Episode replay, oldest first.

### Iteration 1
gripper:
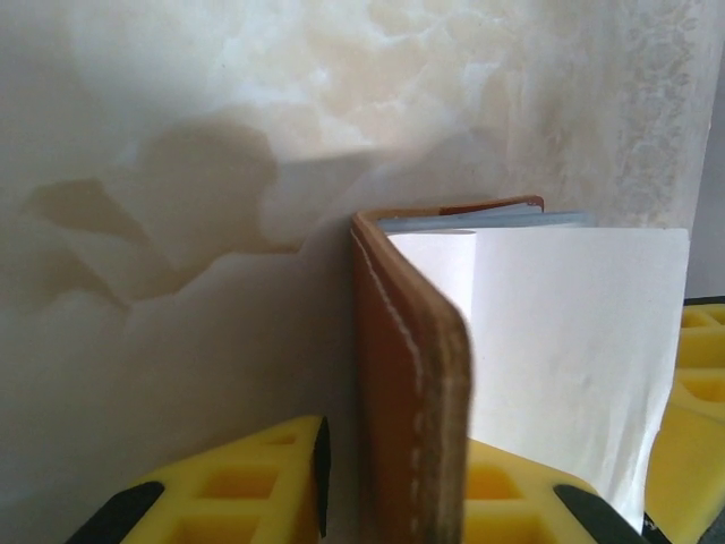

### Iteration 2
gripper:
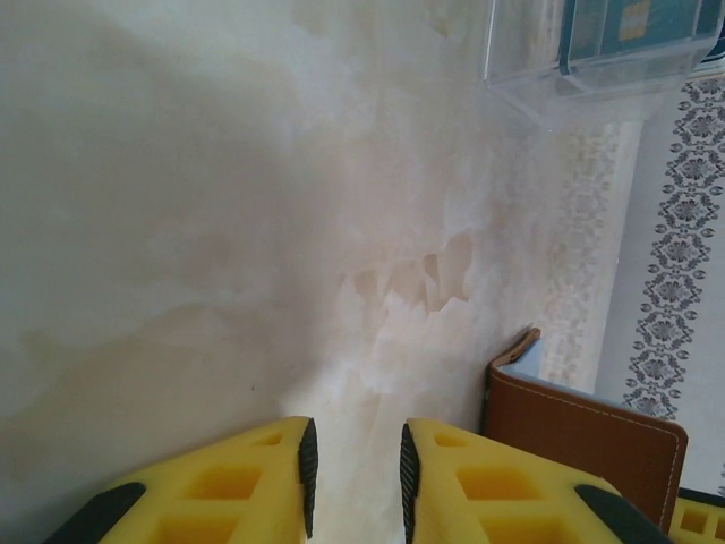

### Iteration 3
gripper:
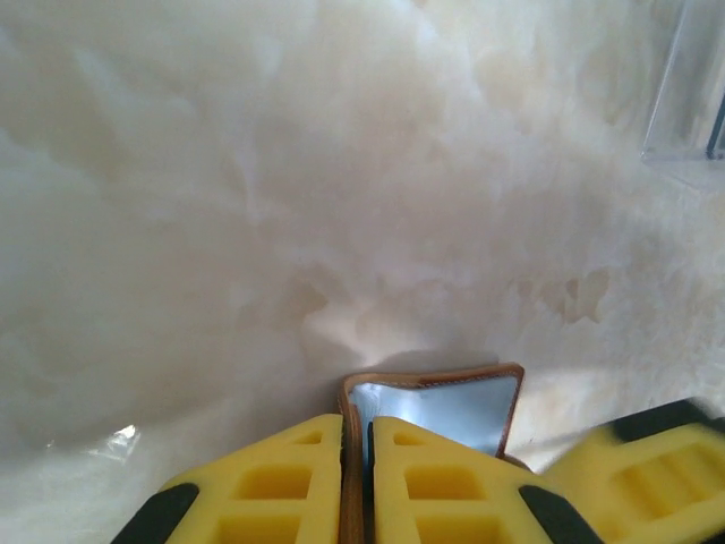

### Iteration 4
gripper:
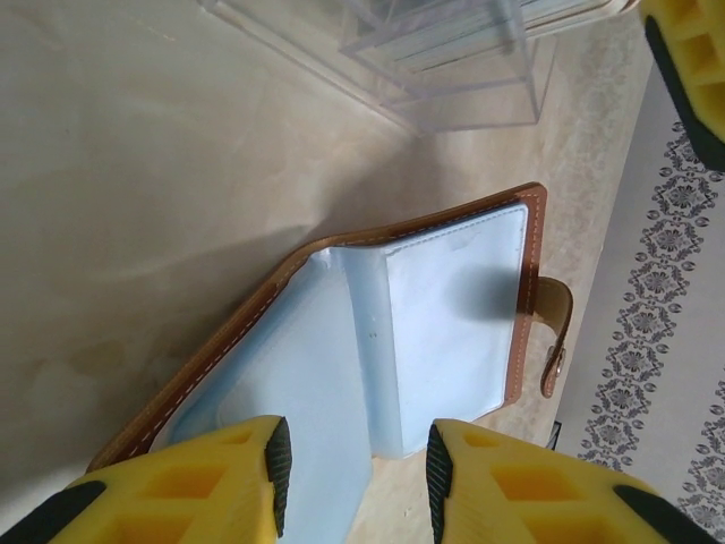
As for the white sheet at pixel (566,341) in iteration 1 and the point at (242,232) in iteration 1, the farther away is the white sheet at pixel (566,341) in iteration 1.
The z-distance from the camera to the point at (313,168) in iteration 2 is 3.6 in.
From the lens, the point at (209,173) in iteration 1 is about 3.0 in away.
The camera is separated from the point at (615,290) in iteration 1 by 4.6 in.
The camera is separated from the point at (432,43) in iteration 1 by 4.5 in.
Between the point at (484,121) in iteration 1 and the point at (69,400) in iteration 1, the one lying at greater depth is the point at (484,121) in iteration 1.
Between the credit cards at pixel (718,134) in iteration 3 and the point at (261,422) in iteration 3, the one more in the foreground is the point at (261,422) in iteration 3.
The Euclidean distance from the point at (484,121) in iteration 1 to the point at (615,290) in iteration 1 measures 2.5 in.
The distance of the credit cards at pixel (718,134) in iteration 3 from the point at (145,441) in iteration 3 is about 8.7 in.
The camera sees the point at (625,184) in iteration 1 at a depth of 10.5 in.
